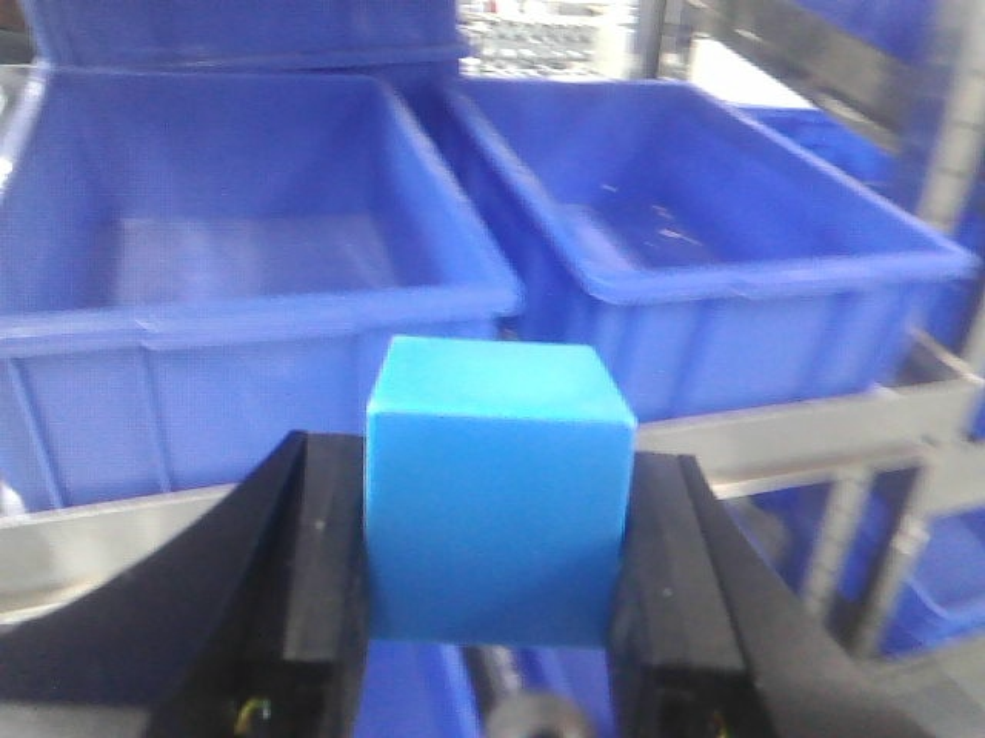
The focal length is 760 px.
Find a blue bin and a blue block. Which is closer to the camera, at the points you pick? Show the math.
Blue bin: pixel (733, 275), depth ≈ 59.6 cm
Blue block: pixel (500, 442), depth ≈ 9.6 cm
Compare the depths: 9.6 < 59.6
Closer: blue block
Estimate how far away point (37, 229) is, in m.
0.643
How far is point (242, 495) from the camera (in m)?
0.096
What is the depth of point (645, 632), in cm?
8.1
